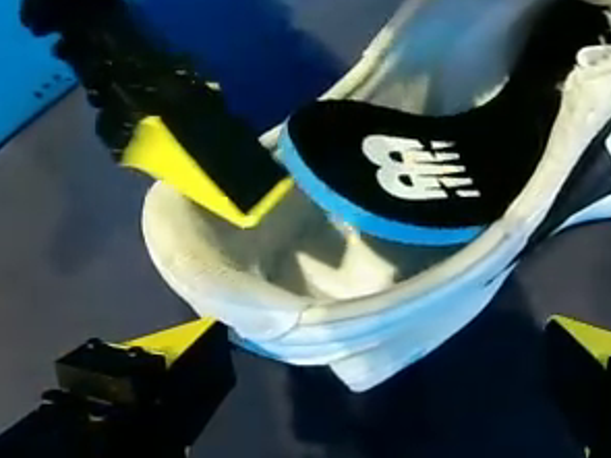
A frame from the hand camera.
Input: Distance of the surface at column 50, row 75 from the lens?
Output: 32 cm from the camera.
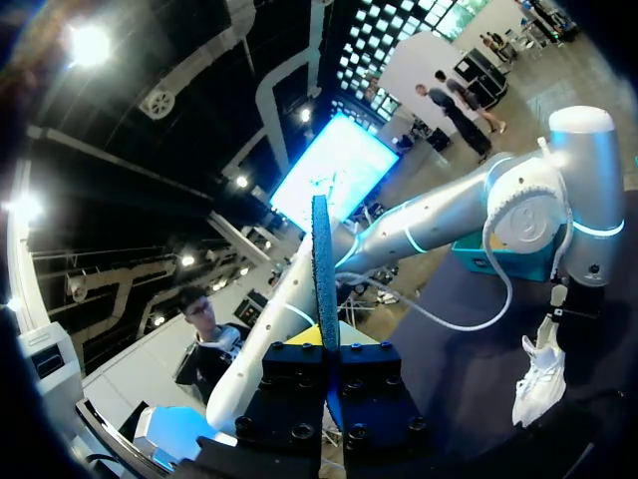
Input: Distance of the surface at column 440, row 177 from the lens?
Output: 379 cm from the camera.
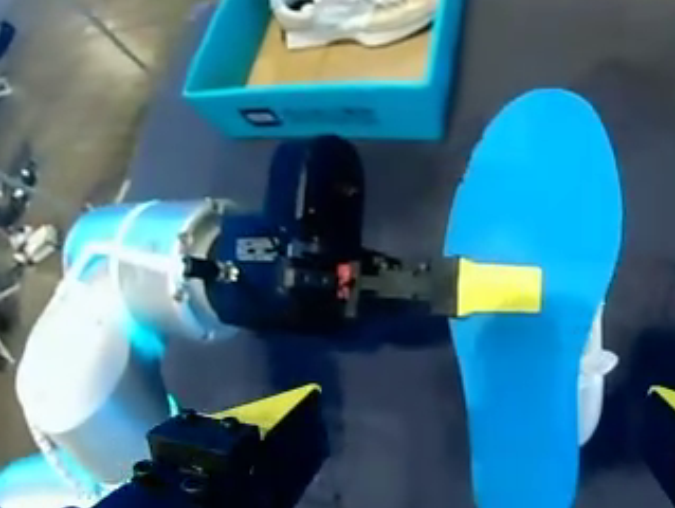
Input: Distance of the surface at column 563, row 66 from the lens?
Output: 56 cm from the camera.
